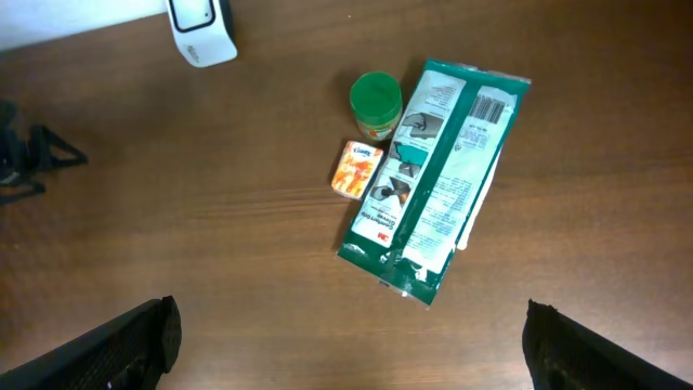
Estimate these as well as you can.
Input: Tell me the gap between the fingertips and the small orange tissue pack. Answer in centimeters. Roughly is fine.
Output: 42 cm
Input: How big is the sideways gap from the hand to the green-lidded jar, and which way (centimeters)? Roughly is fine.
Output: Right: 4 cm
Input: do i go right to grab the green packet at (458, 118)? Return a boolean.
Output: True
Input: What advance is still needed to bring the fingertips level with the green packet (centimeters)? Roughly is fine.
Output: 38 cm
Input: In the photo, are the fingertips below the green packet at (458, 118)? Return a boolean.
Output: True
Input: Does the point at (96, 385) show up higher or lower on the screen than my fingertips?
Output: Lower
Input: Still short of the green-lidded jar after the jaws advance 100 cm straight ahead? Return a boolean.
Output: False
